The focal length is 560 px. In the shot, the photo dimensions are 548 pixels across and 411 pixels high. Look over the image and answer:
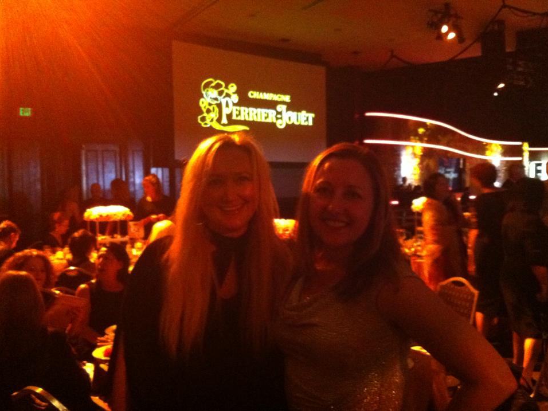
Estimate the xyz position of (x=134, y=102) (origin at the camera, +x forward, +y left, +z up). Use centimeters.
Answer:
(867, 214, 159)

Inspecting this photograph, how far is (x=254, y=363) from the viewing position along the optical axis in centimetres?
150

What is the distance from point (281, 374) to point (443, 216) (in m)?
4.22

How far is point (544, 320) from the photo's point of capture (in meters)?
4.36

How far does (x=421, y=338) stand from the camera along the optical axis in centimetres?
117

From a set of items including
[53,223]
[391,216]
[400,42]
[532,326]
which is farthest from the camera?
[400,42]

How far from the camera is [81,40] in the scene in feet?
26.8

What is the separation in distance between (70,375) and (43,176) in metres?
6.61

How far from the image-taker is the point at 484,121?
14.1 m

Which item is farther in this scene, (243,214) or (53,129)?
(53,129)

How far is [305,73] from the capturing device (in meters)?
10.7

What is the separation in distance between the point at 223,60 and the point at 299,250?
8246 millimetres

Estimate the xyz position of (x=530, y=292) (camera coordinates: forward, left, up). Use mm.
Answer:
(4439, -2021, -686)

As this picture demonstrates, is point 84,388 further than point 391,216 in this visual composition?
Yes

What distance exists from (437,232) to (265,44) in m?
5.97

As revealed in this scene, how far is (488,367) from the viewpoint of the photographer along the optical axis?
1.13m

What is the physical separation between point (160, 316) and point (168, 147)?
7.63m

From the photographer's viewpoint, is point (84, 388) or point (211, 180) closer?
point (211, 180)

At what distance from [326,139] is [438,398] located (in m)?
9.78

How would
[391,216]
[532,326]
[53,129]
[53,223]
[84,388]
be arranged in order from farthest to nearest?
[53,129]
[53,223]
[532,326]
[84,388]
[391,216]

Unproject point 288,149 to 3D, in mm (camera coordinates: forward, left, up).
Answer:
(10593, -275, 1056)

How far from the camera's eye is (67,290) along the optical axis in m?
3.82

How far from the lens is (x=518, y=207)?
14.2 feet
